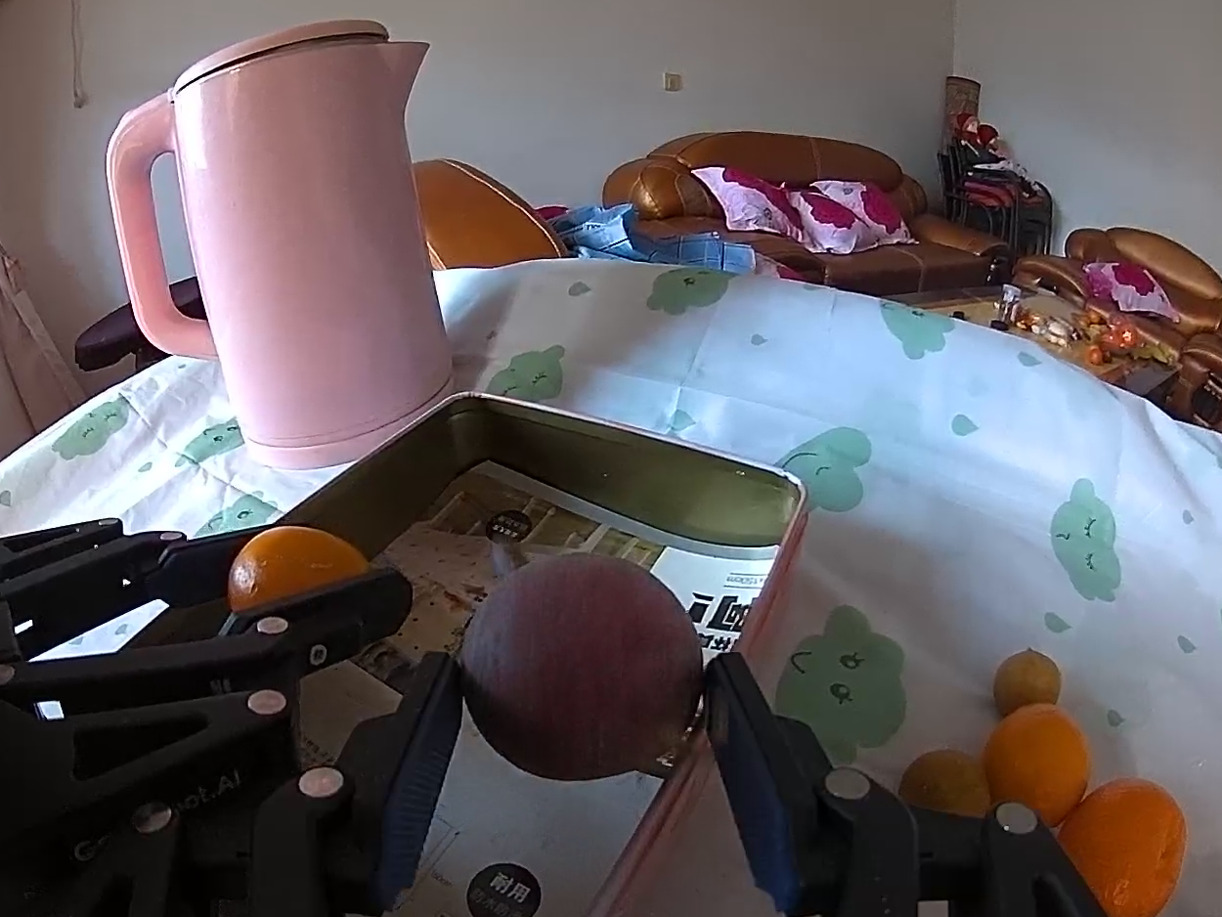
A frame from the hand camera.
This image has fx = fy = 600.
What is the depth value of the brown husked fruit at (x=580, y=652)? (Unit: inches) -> ~3.9 inches.
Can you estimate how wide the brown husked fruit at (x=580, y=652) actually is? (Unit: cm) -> ~4.4 centimetres.
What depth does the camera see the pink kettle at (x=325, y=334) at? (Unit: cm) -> ~27.1 centimetres.
